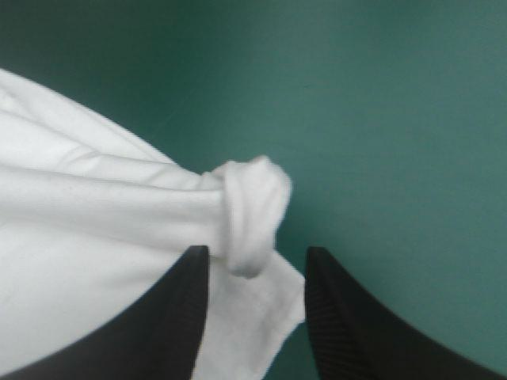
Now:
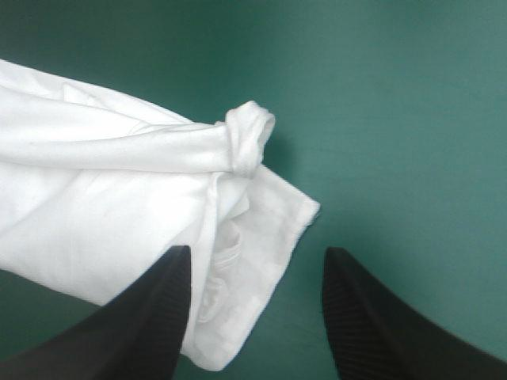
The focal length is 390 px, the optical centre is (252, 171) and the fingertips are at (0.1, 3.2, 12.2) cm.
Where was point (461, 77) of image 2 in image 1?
out of view
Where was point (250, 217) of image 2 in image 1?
[223, 299]
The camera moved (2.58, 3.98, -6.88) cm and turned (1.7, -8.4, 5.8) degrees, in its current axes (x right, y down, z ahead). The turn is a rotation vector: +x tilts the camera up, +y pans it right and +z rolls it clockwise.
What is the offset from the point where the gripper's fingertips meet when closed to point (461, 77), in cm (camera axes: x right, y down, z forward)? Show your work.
Same point in image 1: out of view, so can't triangulate
Estimated depth ≈ 23.9 cm
Right of the camera ≈ 12.6 cm
Down from the camera ≈ -5.7 cm
Offset = (right, down, depth) − fingertips = (12.6, -5.7, 23.9) − (0.1, 3.2, 12.2) = (12.5, -8.9, 11.7) cm
Between the fingers? no
